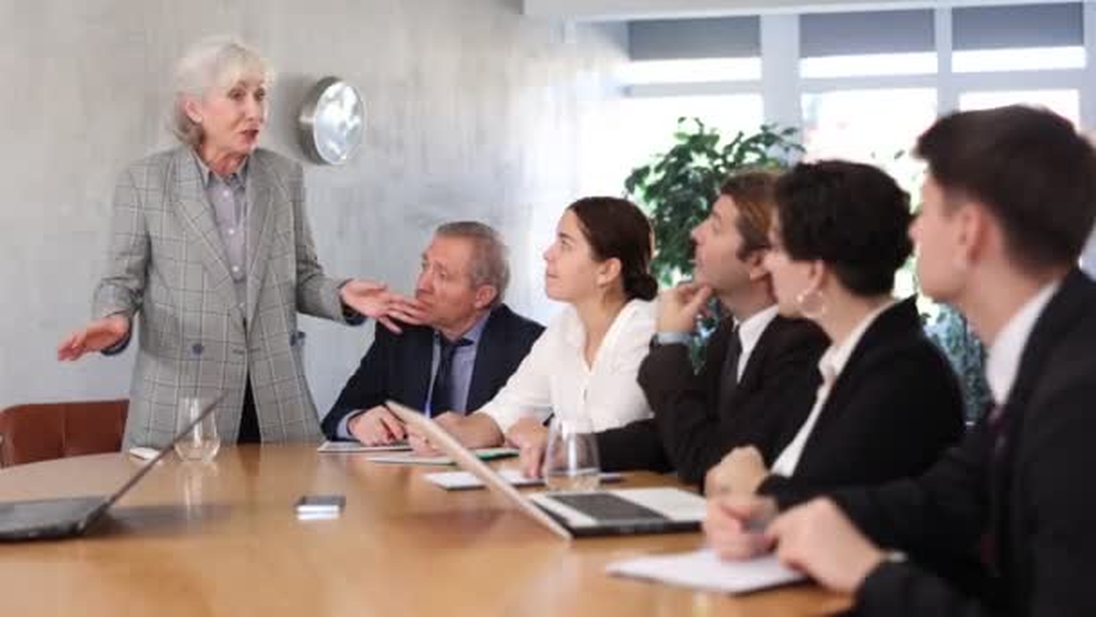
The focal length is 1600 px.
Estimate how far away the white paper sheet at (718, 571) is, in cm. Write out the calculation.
Opposite edges: (610, 563), (805, 578)
Real size ≈ 23.8 cm
Size in the image = √((805 - 610)² + (578 - 563)²) = 196 px
Distance from the camera = focal length · real size / size in the image = 1600 · 23.8 / 196 = 194.3 cm
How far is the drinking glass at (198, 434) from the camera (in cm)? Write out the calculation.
Opposite edges: (197, 397), (198, 461)
Real size ≈ 13.9 cm
Size in the image = √((198 - 197)² + (461 - 397)²) = 64 px
Distance from the camera = focal length · real size / size in the image = 1600 · 13.9 / 64 = 347.5 cm
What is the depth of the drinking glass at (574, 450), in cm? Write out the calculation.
Opposite edges: (571, 419), (571, 491)
Real size ≈ 12.2 cm
Size in the image = 491 - 419 = 72 px
Distance from the camera = focal length · real size / size in the image = 1600 · 12.2 / 72 = 271.1 cm
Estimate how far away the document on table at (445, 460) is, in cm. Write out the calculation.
Opposite edges: (369, 460), (517, 454)
Real size ≈ 32.3 cm
Size in the image = √((517 - 369)² + (460 - 454)²) = 148 px
Distance from the camera = focal length · real size / size in the image = 1600 · 32.3 / 148 = 349.2 cm
